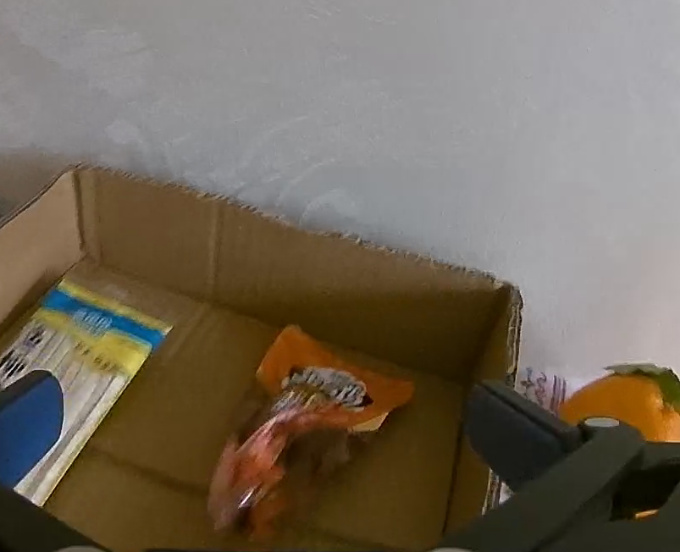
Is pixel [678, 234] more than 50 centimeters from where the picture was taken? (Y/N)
N

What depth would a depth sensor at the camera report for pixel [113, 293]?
Somewhere near 35.3 centimeters.

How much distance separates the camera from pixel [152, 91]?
Around 32.6 centimeters.

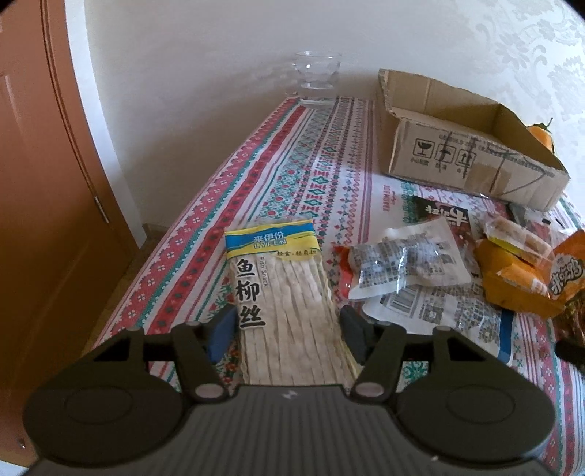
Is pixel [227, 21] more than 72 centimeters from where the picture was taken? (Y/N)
N

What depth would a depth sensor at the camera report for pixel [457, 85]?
Somewhere near 37.0 centimeters.

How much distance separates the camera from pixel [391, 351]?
Around 7.8 centimeters.

